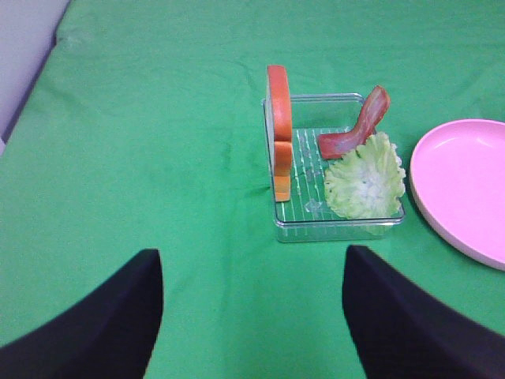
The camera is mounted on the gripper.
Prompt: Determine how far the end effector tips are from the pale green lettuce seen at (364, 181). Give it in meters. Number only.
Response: 0.368

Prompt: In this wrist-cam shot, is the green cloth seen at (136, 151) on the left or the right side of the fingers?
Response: left

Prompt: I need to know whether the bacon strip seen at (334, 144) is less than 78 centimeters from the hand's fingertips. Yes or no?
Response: yes

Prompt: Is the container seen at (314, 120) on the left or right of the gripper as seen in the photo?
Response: right

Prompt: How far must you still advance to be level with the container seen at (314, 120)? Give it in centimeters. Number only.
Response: 41.9

